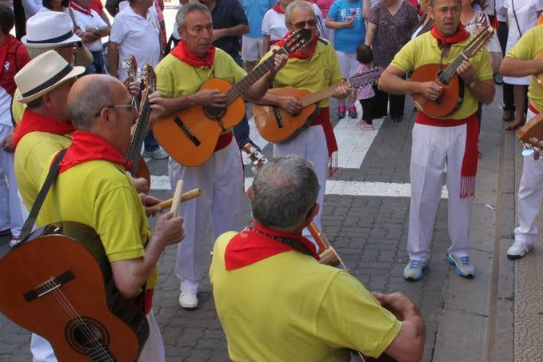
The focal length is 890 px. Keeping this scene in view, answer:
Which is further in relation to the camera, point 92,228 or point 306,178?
point 92,228

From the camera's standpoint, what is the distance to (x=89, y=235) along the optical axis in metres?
3.47

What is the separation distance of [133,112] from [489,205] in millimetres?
5221

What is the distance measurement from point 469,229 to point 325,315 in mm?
4831

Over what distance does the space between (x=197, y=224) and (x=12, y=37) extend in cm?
235

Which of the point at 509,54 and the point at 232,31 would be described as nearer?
the point at 509,54

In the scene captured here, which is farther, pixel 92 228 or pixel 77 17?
pixel 77 17

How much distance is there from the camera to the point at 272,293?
2.90 metres

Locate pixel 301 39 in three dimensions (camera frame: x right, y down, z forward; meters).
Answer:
(0.22, -1.01, 6.32)

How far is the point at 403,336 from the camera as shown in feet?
9.46

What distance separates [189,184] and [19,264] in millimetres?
2912

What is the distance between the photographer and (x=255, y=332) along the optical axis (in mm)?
2991

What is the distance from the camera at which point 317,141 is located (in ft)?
21.8

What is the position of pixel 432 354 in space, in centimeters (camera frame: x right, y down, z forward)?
(100, 108, 553)

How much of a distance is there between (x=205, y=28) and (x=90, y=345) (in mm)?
2919

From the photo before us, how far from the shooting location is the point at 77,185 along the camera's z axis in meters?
3.50

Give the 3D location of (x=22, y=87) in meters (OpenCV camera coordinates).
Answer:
(-1.13, -0.43, 4.19)

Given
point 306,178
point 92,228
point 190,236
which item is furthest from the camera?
point 190,236

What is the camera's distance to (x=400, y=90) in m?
6.19

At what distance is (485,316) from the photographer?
6.04 m

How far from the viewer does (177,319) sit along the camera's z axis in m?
6.16

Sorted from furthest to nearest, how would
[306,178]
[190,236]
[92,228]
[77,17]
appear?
[77,17], [190,236], [92,228], [306,178]

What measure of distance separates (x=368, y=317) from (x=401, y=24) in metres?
8.58
